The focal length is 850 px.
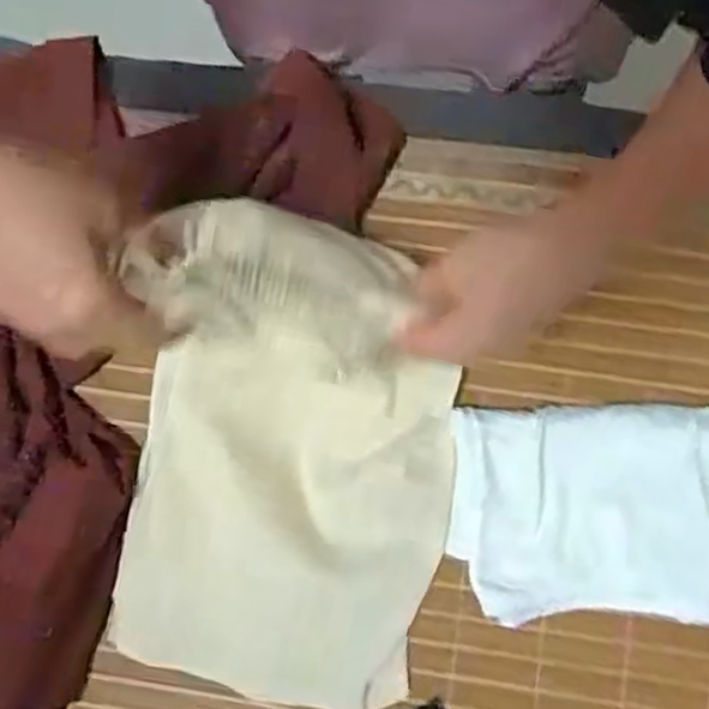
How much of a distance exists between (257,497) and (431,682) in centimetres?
17.8

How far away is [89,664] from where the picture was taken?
600 millimetres

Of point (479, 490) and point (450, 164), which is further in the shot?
point (450, 164)

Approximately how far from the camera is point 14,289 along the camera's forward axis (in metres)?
0.371

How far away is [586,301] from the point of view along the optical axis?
65.4 cm

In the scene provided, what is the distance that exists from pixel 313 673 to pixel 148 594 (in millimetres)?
131

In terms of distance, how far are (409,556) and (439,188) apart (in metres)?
0.281

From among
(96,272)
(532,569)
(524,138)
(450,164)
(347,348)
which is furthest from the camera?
(524,138)

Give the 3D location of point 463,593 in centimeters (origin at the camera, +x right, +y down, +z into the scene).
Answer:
(7.8, 17.0, 60.8)

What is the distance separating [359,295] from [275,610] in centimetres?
26.4

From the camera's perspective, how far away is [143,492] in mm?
613

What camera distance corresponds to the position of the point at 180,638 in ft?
1.966

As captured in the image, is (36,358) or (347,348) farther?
(36,358)

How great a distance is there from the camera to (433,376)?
1.985 feet

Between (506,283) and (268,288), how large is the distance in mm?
285

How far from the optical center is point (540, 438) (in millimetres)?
600

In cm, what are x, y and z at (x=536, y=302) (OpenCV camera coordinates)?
(14.0, -4.0, 66.0)

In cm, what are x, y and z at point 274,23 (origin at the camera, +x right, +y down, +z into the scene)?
(-6.3, -26.1, 67.4)

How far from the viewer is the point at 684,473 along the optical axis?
586 millimetres

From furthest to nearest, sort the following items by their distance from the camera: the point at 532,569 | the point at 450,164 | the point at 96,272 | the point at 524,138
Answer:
the point at 524,138 > the point at 450,164 > the point at 532,569 > the point at 96,272

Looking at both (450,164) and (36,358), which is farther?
(450,164)

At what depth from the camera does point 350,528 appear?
59.9 centimetres

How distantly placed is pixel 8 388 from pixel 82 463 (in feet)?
0.244
